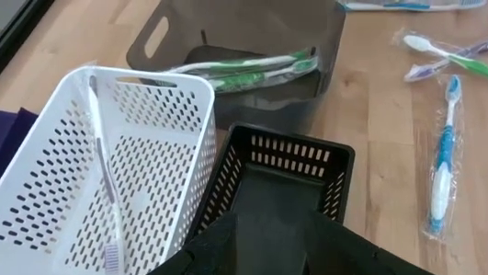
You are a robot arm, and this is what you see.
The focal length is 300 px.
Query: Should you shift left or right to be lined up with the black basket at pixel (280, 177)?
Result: I'm going with right.
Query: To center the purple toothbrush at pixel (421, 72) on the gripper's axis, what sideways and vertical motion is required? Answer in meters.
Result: Move 0.194 m right and 0.044 m up.
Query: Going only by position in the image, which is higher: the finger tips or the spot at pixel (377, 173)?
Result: In the image, the spot at pixel (377, 173) appears higher than the finger tips.
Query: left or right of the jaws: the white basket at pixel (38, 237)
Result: Left, no doubt.
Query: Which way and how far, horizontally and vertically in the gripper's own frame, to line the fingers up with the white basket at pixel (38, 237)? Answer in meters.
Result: It's 0.191 m left and 0.092 m down in the gripper's frame.
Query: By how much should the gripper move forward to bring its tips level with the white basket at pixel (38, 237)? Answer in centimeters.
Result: Something like 12.8 cm.
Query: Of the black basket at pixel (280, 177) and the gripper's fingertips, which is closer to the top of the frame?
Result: The black basket at pixel (280, 177) is nearer the top of the frame than the gripper's fingertips.
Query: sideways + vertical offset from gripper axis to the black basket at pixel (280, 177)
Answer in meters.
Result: Aligning the claw with the black basket at pixel (280, 177) in the gripper frame takes 0.029 m right and 0.057 m down.
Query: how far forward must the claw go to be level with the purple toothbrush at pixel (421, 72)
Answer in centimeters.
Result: Around 25.7 cm forward.
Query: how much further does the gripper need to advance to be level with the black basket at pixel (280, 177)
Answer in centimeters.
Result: About 18.5 cm.
